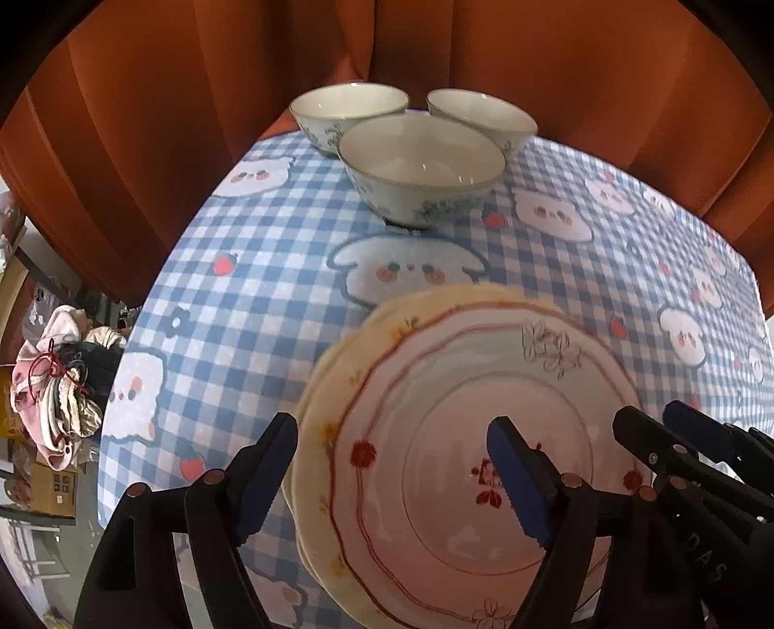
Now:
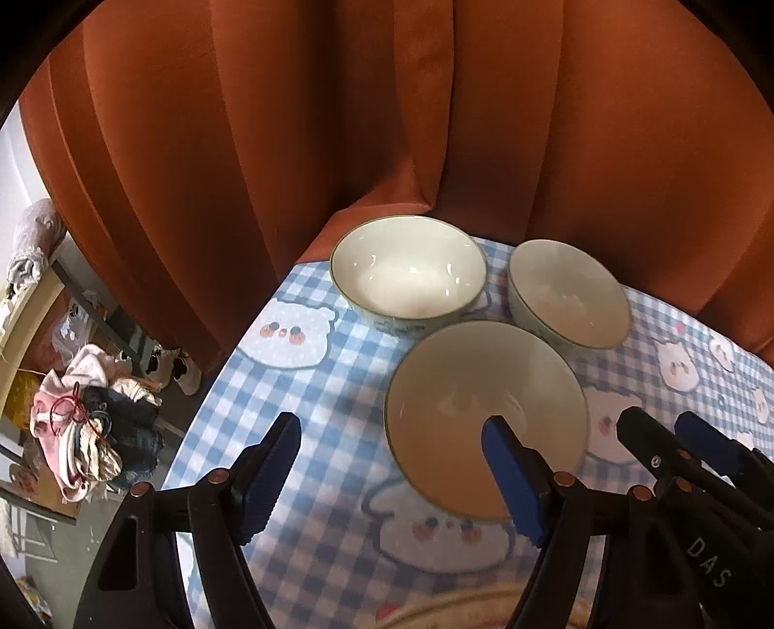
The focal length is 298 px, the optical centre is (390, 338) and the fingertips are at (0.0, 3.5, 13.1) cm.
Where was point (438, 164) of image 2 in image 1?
[368, 44]
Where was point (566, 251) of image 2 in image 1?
[477, 95]
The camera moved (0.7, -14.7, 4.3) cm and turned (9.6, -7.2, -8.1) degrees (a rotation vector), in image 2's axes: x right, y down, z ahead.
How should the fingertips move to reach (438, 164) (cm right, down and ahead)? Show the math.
Match in image 1: (368, 44)
Lens distortion: too large to triangulate
Depth ≈ 25.1 cm
Right of the camera ≈ 4.6 cm
Down from the camera ≈ -16.9 cm
From the fingertips = (right, down, depth) - fingertips = (4.6, -16.9, 25.1) - (0.0, 3.5, 13.1) = (4.6, -20.4, 12.0) cm
Between the fingers? no
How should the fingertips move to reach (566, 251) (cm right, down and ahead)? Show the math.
Match in image 1: (477, 95)
Lens distortion: too large to triangulate
Depth ≈ 25.0 cm
Right of the camera ≈ 17.5 cm
Down from the camera ≈ -8.7 cm
From the fingertips = (right, down, depth) - fingertips = (17.5, -8.7, 25.0) - (0.0, 3.5, 13.1) = (17.5, -12.2, 11.9) cm
Between the fingers? no
